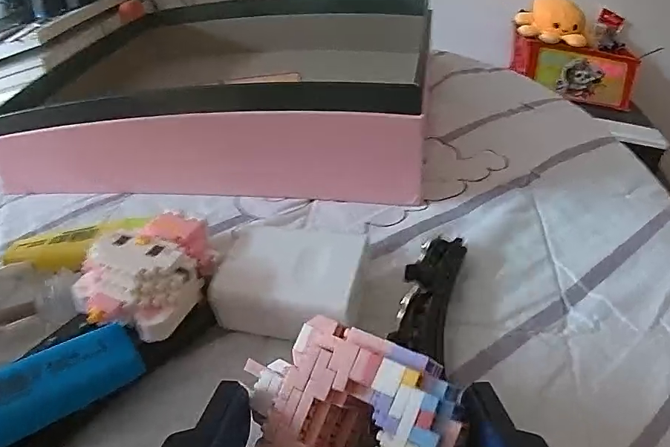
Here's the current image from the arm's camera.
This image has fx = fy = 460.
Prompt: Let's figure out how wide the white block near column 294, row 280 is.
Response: 2.0 inches

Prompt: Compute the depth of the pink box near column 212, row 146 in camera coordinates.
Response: 8.0 inches

